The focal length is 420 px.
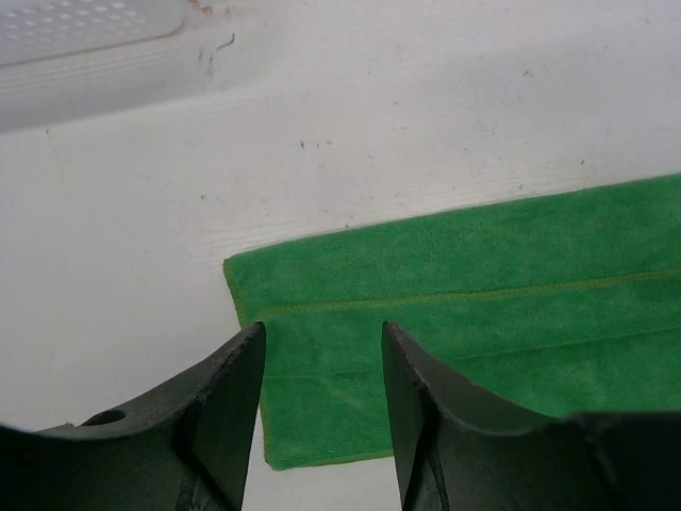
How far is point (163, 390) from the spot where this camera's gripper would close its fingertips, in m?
0.068

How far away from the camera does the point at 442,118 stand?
280 mm

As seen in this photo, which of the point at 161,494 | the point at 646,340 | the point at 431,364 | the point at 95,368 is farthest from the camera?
the point at 95,368

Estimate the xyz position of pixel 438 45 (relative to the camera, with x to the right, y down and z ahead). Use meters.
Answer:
(0.062, -0.146, 0.281)

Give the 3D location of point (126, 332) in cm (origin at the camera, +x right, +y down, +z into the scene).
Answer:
(-15.4, 5.1, 28.6)

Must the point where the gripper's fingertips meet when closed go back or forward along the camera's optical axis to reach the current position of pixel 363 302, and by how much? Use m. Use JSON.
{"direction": "forward", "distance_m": 0.125}

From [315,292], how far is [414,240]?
0.074 meters

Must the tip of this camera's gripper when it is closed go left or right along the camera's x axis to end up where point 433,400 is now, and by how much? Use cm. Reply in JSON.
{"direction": "right", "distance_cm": 2.5}

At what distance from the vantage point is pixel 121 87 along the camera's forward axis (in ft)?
0.953

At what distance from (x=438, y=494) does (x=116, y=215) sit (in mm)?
291

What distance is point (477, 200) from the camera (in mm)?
278

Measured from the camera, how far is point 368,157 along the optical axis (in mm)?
282

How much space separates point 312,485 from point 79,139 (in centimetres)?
29.0

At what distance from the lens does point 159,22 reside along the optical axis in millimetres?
275

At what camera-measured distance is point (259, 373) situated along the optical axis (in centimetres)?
13.4

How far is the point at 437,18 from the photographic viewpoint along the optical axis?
28.2 cm

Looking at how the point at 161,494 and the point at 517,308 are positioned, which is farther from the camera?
the point at 517,308

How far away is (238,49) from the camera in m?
0.288

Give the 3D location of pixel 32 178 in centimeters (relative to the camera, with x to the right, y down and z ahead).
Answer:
(-22.4, -5.7, 29.2)

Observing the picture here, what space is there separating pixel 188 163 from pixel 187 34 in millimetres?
92

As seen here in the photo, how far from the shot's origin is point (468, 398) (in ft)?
0.264

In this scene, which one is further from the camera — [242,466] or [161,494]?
[242,466]

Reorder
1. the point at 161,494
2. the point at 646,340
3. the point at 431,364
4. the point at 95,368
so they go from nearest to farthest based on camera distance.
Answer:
the point at 161,494 < the point at 431,364 < the point at 646,340 < the point at 95,368

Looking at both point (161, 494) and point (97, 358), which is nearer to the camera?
point (161, 494)

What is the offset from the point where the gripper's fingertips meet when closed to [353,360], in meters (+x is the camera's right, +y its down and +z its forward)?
(0.012, 0.042, 0.124)

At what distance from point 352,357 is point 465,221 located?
116 millimetres

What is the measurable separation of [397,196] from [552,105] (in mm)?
121
